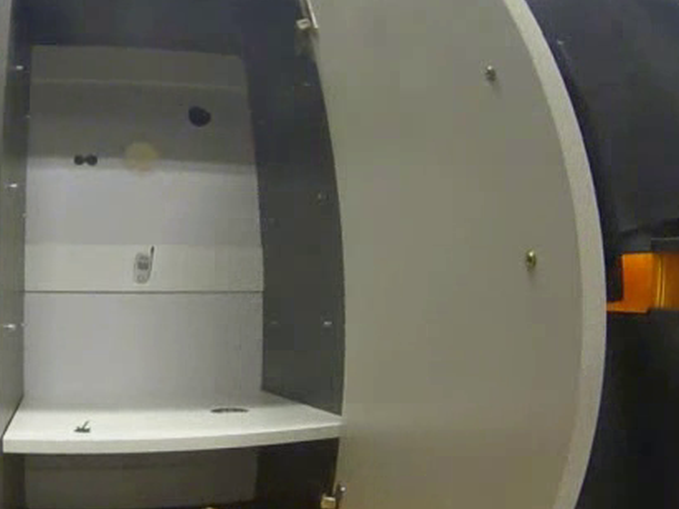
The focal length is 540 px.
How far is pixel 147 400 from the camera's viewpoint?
2.173 ft

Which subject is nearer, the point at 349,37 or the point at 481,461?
the point at 481,461

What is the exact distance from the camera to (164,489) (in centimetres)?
61.2

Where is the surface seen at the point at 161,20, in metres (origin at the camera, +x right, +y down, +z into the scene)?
(-0.204, -0.362, 0.628)

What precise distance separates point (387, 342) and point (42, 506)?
49.2 centimetres

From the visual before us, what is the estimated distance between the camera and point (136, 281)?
673 mm

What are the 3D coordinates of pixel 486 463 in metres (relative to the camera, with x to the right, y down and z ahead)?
(0.118, 0.152, 0.340)

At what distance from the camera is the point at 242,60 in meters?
0.82

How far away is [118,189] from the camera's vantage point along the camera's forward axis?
2.223ft

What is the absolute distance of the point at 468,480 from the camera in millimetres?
351

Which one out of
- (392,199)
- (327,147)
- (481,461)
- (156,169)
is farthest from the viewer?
(156,169)

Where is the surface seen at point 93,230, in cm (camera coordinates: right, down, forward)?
(-32.6, -3.9, 65.1)

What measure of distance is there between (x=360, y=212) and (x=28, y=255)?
43.1 cm

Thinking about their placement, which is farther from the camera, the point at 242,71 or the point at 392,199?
the point at 242,71

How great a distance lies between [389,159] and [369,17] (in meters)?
0.16

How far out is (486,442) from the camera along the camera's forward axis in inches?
13.63

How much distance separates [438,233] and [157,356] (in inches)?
17.69

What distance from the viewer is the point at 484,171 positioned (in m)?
0.37

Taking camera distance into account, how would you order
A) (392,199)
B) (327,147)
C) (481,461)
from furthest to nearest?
(327,147) → (392,199) → (481,461)

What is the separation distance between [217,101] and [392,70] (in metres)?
0.41

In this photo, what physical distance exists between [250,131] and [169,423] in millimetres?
521

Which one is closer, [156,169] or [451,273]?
[451,273]

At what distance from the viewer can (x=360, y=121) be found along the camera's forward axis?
0.51m
